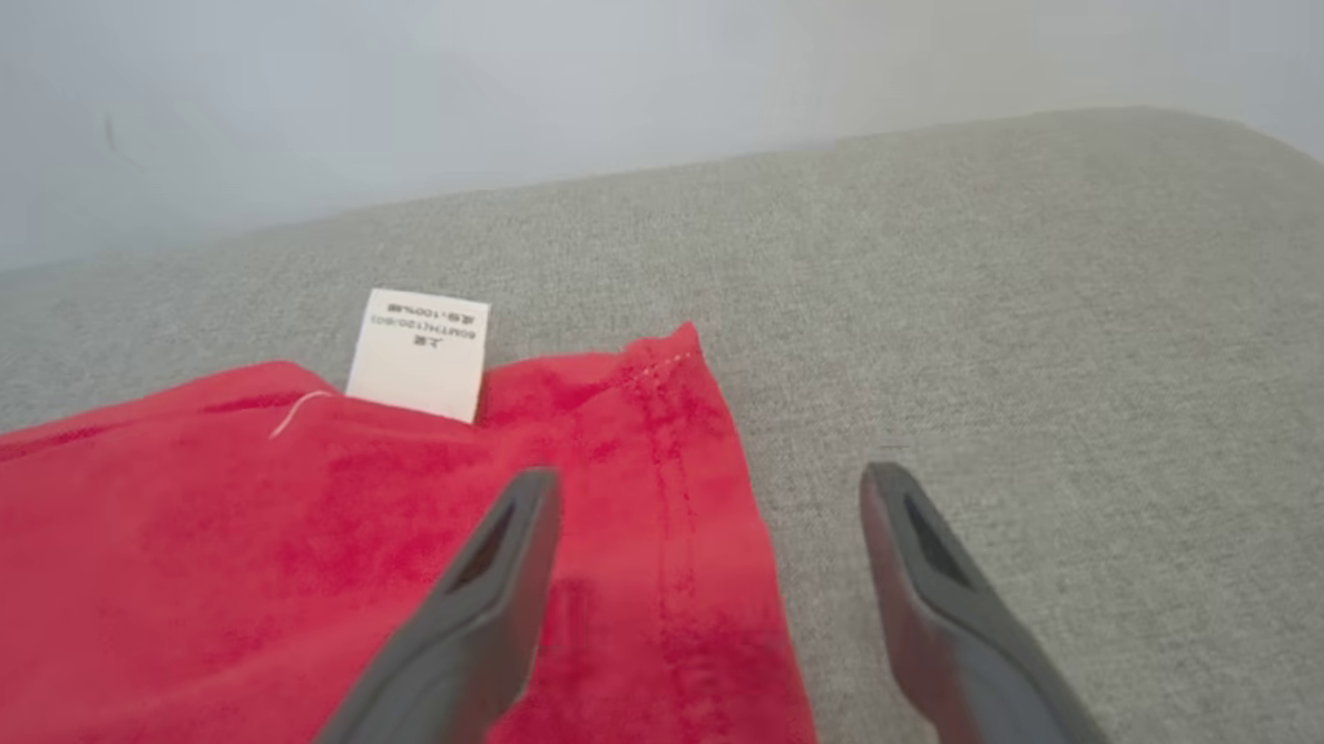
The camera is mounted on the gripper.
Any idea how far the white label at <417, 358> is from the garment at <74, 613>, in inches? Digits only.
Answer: 3.1
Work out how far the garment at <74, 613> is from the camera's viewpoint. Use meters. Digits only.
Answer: 0.138
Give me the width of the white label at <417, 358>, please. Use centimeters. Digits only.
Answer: 2.8
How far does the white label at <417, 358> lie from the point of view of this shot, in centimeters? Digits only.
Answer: 17.0
